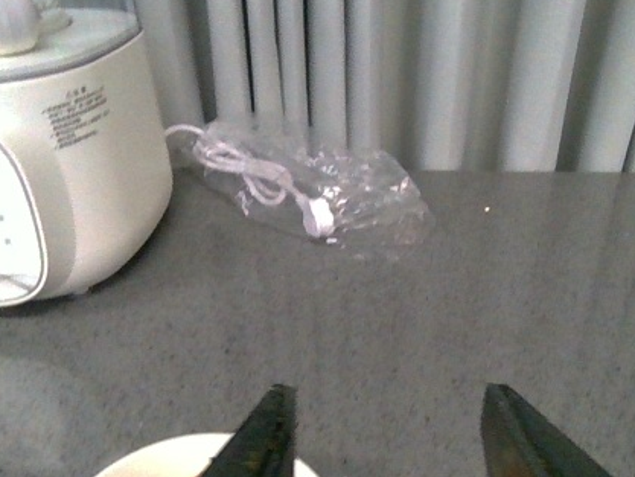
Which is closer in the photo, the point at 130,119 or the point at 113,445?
the point at 113,445

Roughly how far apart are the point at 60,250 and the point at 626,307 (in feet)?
1.300

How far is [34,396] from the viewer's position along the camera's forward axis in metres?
0.367

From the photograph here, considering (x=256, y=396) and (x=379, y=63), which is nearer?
(x=256, y=396)

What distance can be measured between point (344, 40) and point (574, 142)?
274 millimetres

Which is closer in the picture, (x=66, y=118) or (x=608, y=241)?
(x=66, y=118)

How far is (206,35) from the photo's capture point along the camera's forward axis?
59.9 centimetres

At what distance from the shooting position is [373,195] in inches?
20.33

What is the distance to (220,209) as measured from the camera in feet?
1.922

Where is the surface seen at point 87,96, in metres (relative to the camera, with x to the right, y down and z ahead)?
(-0.146, -0.090, 0.391)

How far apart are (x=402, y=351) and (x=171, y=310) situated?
0.171 meters

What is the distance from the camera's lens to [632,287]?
452 millimetres

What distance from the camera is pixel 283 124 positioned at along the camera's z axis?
0.608 m

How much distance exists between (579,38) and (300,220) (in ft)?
1.045

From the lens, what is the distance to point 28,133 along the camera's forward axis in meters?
0.363

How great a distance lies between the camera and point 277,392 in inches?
3.85

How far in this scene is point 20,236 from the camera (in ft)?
1.258

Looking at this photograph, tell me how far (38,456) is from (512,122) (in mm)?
525

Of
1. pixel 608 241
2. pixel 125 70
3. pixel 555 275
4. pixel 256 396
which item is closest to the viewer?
pixel 256 396

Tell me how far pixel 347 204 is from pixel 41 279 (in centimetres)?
24.4

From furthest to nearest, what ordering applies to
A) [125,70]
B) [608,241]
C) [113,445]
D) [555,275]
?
1. [608,241]
2. [555,275]
3. [125,70]
4. [113,445]

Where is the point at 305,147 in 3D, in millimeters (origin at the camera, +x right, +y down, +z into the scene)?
(-11, -87, 587)

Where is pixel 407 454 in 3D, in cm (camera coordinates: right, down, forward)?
(4.8, 11.7, 32.0)
